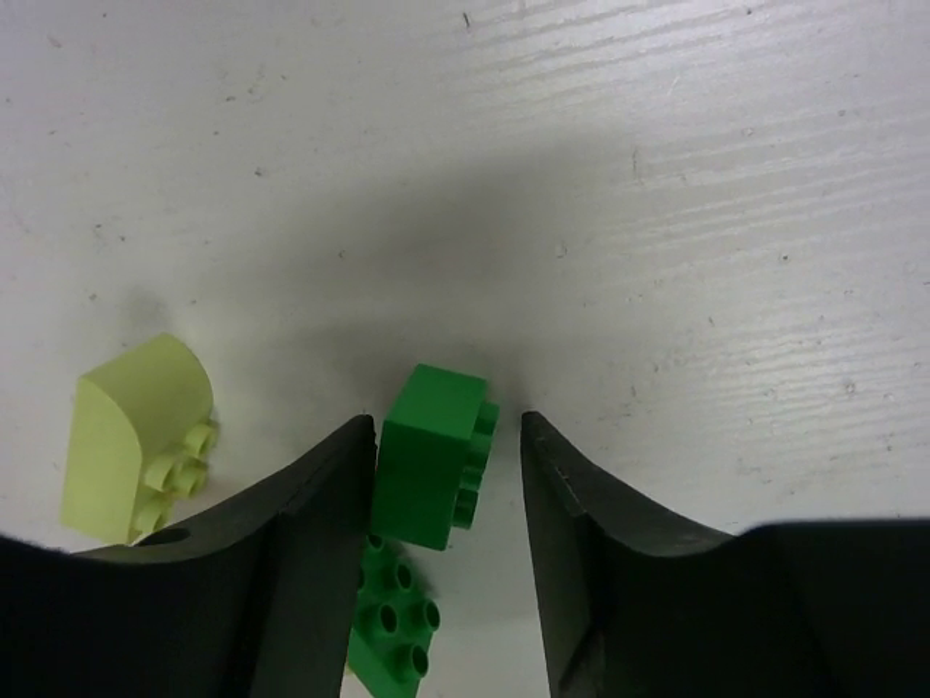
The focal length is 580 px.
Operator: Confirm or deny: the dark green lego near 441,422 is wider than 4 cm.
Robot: no
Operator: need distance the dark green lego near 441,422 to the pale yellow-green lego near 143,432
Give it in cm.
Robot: 7.4 cm
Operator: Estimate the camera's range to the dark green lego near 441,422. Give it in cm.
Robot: 13.0 cm
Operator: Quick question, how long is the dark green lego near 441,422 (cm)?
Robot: 4.3 cm
